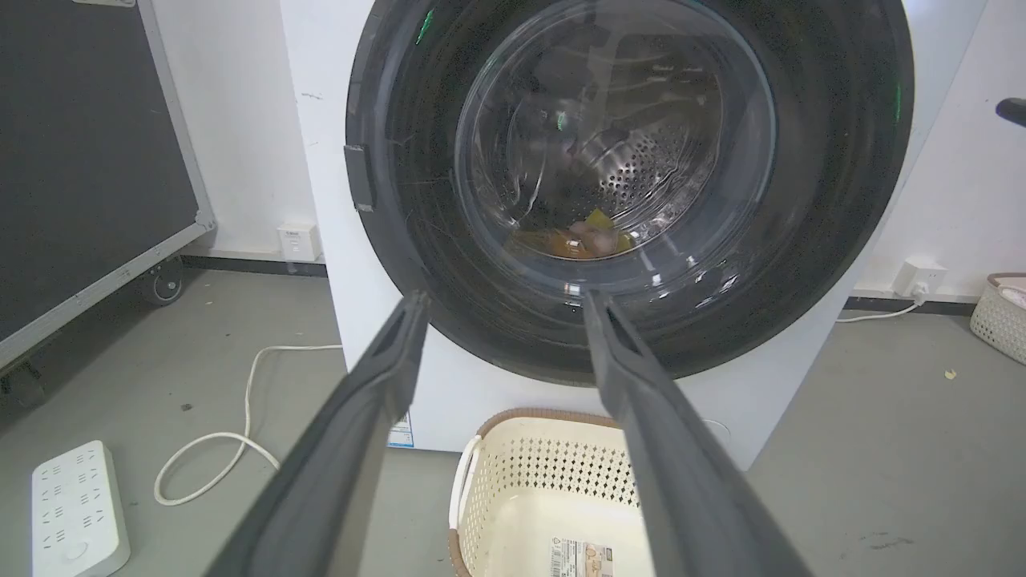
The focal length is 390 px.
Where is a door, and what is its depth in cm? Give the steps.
Position in the image: (802, 240)
Opposite edges: (352, 193), (891, 193)
Size in pixels = 891 - 352 = 539 px
Real size ≈ 49.1 cm
Distance = focal length × real size / size in pixels = 390 × 49.1 / 539 = 35.5 cm
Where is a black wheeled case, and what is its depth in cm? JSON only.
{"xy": [81, 160], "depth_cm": 69.7}
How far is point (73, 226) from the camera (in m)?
0.696
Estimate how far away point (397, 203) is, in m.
0.390
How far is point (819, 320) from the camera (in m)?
0.457
